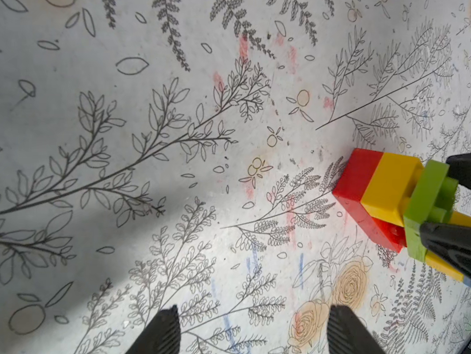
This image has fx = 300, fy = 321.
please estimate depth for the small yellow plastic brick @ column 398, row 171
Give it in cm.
That's 15.5cm.
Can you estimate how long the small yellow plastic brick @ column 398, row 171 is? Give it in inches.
It's 1.3in long.
